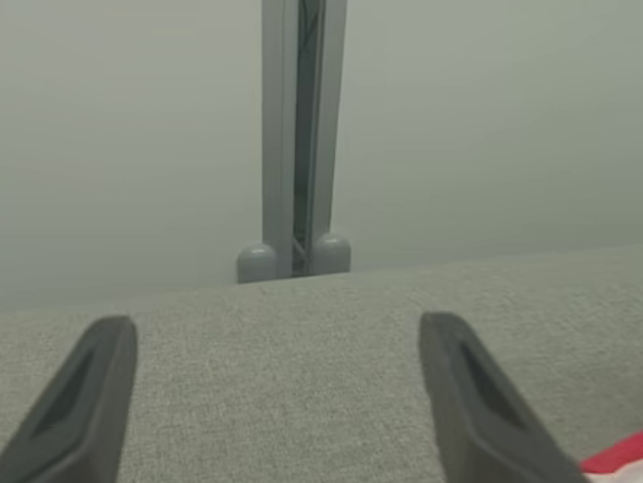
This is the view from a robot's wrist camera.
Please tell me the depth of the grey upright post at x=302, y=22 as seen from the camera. 625 millimeters
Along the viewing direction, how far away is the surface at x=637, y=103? 721 millimeters
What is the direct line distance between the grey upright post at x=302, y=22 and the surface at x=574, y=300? 357 millimeters
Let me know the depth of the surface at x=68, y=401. 85 millimeters
